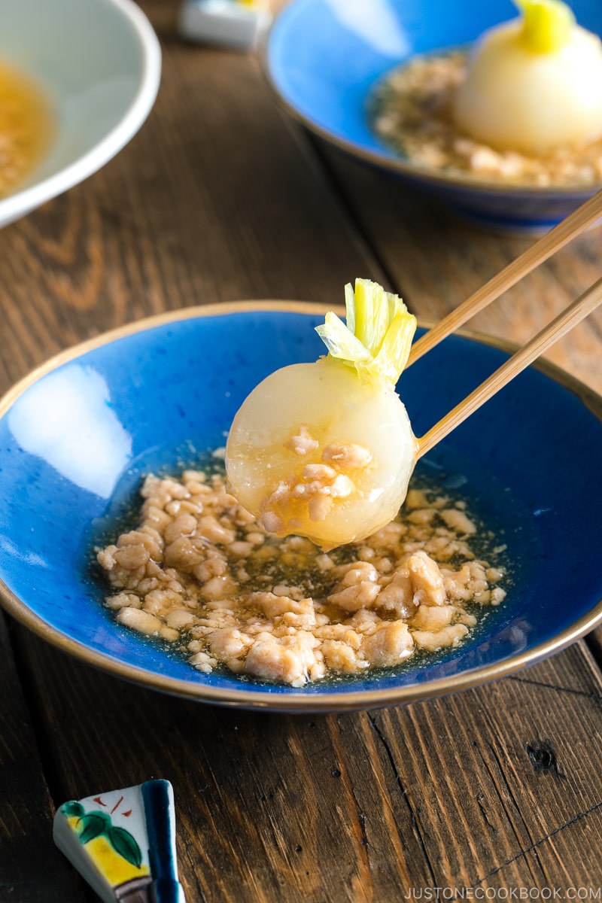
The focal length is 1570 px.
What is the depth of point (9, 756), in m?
0.371
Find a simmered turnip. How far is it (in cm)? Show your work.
Pixel: (330, 429)
Edges: (284, 536), (388, 293)
Size in pixels = √((388 - 284)² + (536 - 293)²) = 264 px
Physical size ≈ 6.3 cm
Depth = focal length · physical size / size in pixels = 1570 · 6.3 / 264 = 37.5 cm
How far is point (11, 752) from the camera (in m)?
0.372
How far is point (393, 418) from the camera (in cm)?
37.6
